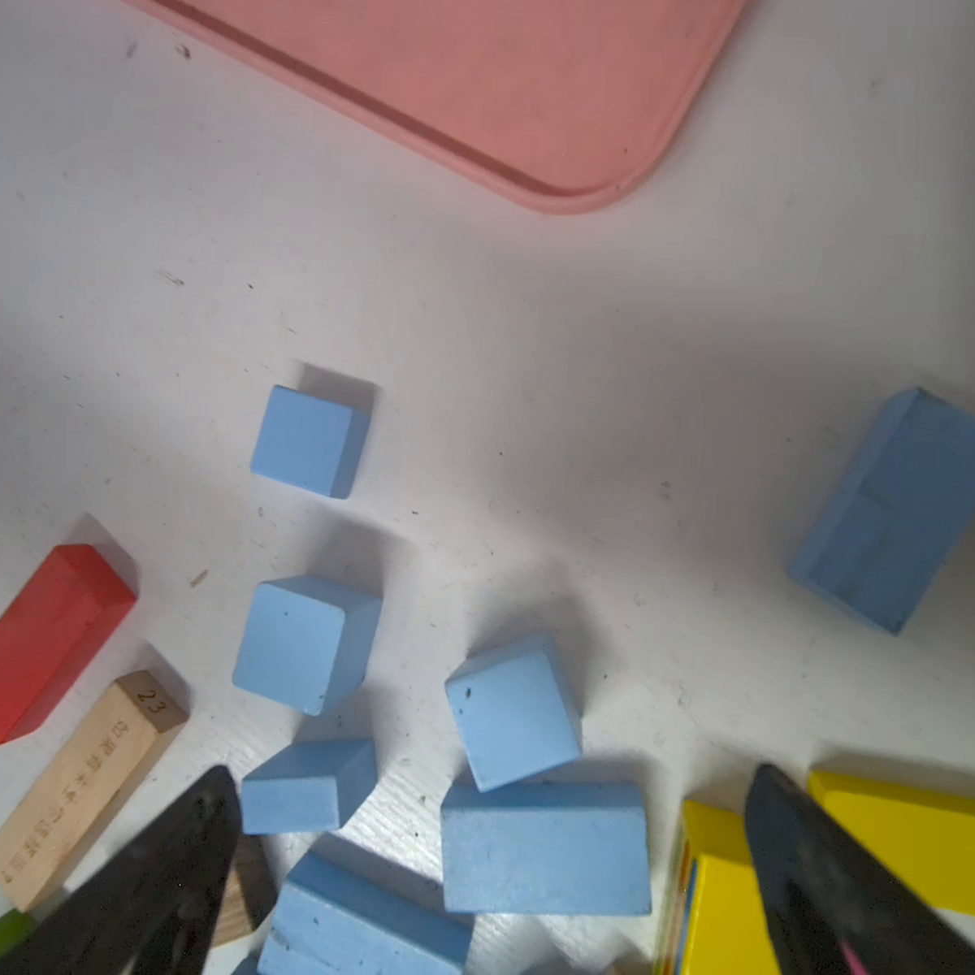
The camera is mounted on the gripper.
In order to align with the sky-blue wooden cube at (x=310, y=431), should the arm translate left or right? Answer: left
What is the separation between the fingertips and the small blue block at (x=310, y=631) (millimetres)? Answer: approximately 84 mm
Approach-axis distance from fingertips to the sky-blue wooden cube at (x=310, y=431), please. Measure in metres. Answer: approximately 0.104 m
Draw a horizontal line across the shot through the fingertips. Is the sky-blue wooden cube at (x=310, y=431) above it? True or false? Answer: true
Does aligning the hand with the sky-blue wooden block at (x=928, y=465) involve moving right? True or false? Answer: true
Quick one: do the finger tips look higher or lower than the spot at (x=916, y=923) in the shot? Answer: higher
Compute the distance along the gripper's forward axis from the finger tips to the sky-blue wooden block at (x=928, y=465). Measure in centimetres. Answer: approximately 7.6 cm
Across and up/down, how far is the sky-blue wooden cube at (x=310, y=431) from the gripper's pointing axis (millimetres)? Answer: 61 mm left, then 21 mm up
